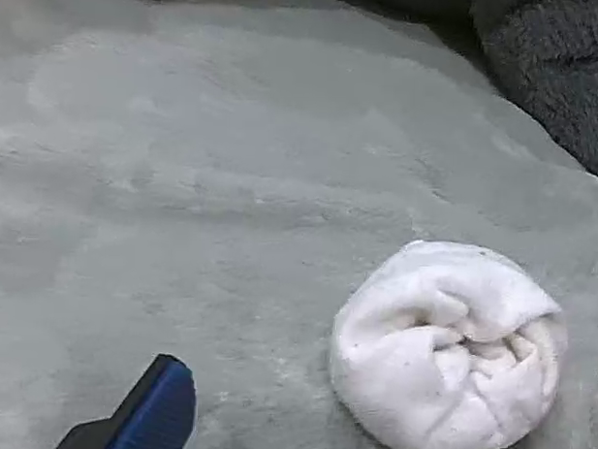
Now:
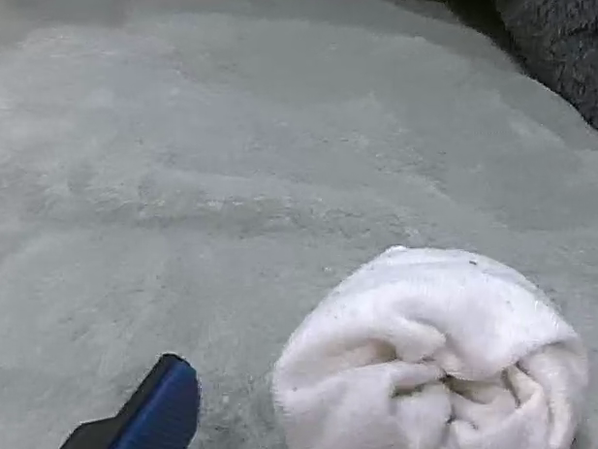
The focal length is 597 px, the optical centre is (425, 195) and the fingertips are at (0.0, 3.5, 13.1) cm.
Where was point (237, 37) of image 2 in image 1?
[260, 51]
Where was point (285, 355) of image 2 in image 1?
[347, 321]
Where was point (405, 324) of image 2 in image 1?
[441, 297]
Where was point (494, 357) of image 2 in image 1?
[504, 323]
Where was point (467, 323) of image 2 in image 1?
[484, 297]
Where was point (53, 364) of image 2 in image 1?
[136, 336]
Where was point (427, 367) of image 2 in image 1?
[452, 331]
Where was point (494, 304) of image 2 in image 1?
[503, 283]
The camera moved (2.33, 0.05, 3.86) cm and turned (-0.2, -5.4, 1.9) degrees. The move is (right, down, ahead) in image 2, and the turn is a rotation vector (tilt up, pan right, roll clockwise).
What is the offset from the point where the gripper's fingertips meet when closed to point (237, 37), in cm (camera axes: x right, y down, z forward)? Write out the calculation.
In image 1: (260, 51)
Lens distortion: significant, but it mostly cancels in the depth
With the camera's turn undone = (260, 51) rotated by (0.2, 5.4, -1.9) degrees = (315, 56)
Shift in x = 315 - 237 = 78 px
Pixels from centre = 315 - 425 = -110 px
Depth = (focal length * move right - pixels from centre * move ahead) / shift = (597 * 2.33 - (-110) * 3.86) / 78 = (1391.01 - (-424.6)) / 78 = 1815.61 / 78 = 23.3 cm
Right of the camera ~ -7.8 cm
Down from the camera ~ -6.6 cm
From the fingertips = (right, down, depth) - fingertips = (-7.8, -6.6, 23.3) - (0.0, 3.5, 13.1) = (-7.8, -10.1, 10.2) cm
Is that point where the fingertips would close? no
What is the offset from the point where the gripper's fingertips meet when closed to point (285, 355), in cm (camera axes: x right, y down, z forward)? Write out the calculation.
In image 1: (347, 321)
Lens distortion: small
With the camera's turn undone = (347, 321) rotated by (0.2, 5.4, -1.9) degrees = (408, 319)
Shift in x = 408 - 285 = 123 px
Pixels from centre = 408 - 425 = -17 px
Depth = (focal length * move right - pixels from centre * move ahead) / shift = (597 * 2.33 - (-17) * 3.86) / 123 = (1391.01 - (-65.62)) / 123 = 1456.63 / 123 = 11.8 cm
Right of the camera ~ -2.9 cm
Down from the camera ~ 3.3 cm
From the fingertips = (right, down, depth) - fingertips = (-2.9, 3.3, 11.8) - (0.0, 3.5, 13.1) = (-2.9, -0.2, -1.3) cm
Is that point where the fingertips would close? maybe
